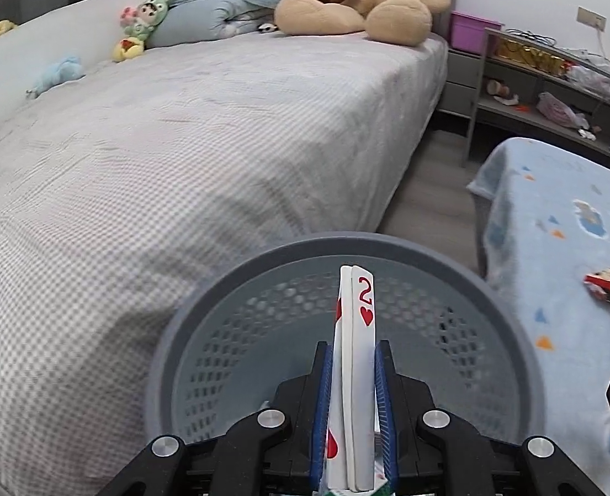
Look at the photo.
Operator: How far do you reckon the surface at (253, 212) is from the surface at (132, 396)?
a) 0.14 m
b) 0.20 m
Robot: b)
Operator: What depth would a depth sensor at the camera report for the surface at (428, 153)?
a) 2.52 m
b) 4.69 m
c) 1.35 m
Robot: c)
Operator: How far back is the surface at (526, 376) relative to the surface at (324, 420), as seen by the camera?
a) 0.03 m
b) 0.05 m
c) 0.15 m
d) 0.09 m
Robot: d)
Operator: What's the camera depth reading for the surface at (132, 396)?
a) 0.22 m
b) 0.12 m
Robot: a)
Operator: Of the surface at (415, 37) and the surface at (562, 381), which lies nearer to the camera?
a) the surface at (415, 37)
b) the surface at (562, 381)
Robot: b)
